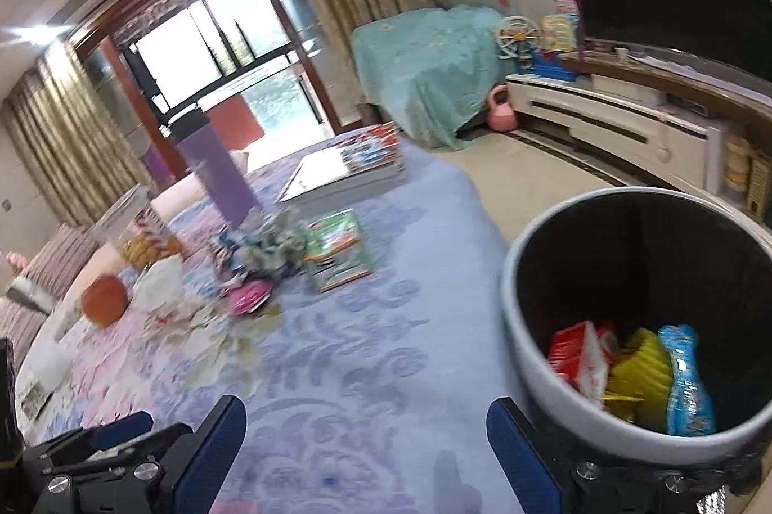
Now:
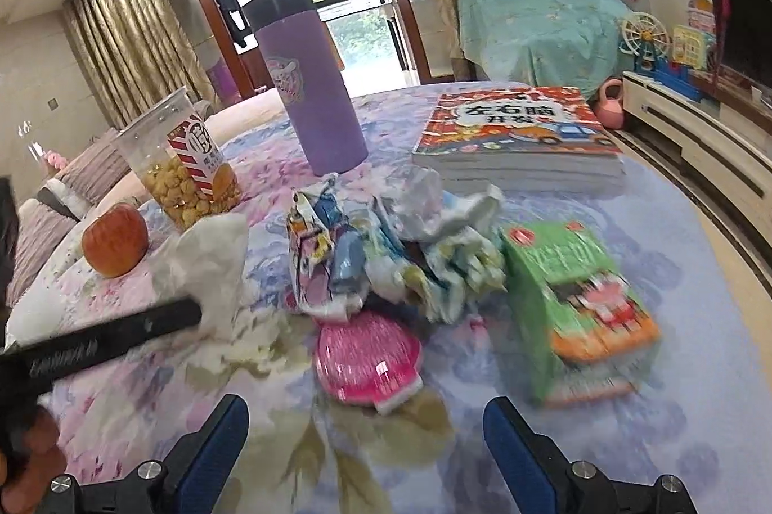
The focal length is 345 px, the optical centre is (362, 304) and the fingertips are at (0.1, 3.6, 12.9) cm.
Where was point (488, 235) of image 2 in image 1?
[293, 228]
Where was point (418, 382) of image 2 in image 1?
[267, 296]
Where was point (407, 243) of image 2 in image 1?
[257, 242]
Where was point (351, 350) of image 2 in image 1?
[240, 294]
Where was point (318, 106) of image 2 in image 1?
[223, 186]
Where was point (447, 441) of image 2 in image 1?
[281, 317]
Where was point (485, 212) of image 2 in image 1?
[290, 219]
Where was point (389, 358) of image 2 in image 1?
[255, 291]
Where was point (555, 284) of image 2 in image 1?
[324, 239]
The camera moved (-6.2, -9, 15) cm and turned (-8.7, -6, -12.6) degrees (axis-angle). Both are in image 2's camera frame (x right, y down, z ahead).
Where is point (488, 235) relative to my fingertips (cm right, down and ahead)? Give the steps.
In image 1: (293, 228)
Lens distortion: too large to triangulate
Estimated depth ≈ 13.4 cm
Right of the camera ≈ 5.2 cm
Down from the camera ≈ -2.8 cm
Offset = (right, down, depth) - fingertips = (5.2, -2.8, 13.4) - (0.1, 3.6, 12.9) = (5.1, -6.4, 0.5) cm
Would closing now pinch that exact spot? no
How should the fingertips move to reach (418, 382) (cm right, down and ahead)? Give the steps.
In image 1: (267, 296)
Lens distortion: small
With the camera's turn undone = (267, 296) rotated by (8.7, 6, 12.6) degrees = (313, 227)
Disparity in y = 227 - 382 = -155 px
Pixels from centre = 227 - 304 = -77 px
Depth = (focal length * move down - pixels from centre * move ahead) / disparity = (345 * (-9) - (-77) * 15) / (-155) = (-3105 - (-1155)) / (-155) = -1950 / (-155) = 12.6 cm
Right of the camera = (x - centre x) * depth / focal length = (418 - 362) * 12.6 / 345 = 2.0 cm
Down from the camera = (y - centre y) * depth / focal length = (382 - 304) * 12.6 / 345 = 2.8 cm
Offset = (right, down, depth) - fingertips = (2.0, 2.8, 12.6) - (0.1, 3.6, 12.9) = (1.9, -0.8, -0.3) cm
Would closing now pinch that exact spot? maybe
